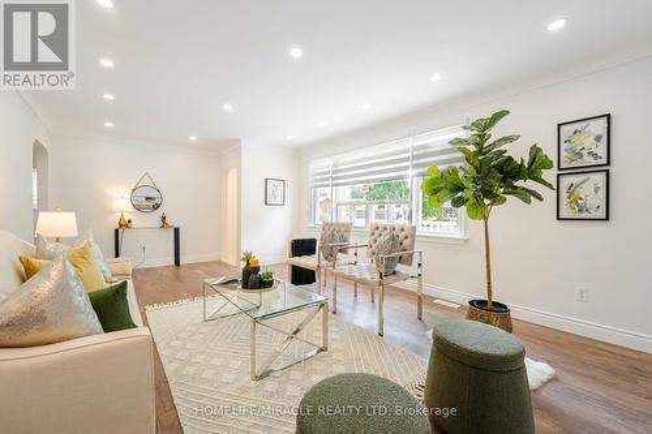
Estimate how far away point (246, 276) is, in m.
2.37
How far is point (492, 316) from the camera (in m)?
2.09
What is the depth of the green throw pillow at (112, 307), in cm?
125.5
